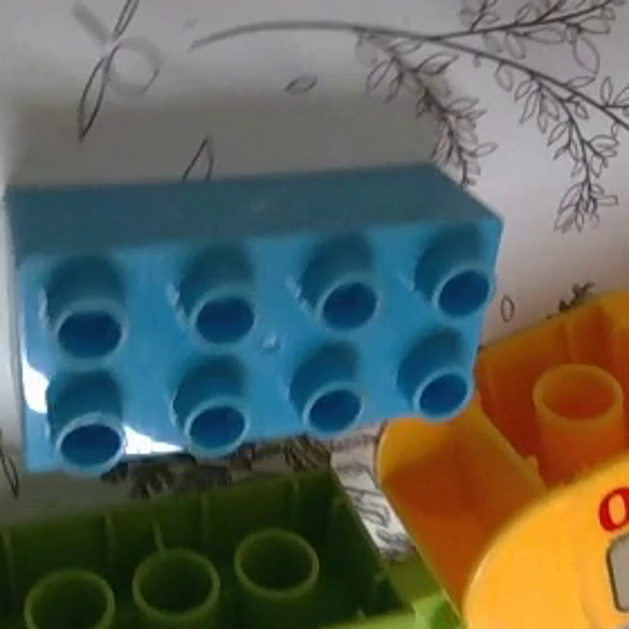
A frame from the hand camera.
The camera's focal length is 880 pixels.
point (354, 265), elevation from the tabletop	22 mm
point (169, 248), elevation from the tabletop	19 mm
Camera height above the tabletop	108 mm
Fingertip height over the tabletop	40 mm
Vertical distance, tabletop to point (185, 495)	0 mm
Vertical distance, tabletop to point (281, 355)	20 mm
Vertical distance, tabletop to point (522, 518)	31 mm
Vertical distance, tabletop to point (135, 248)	19 mm
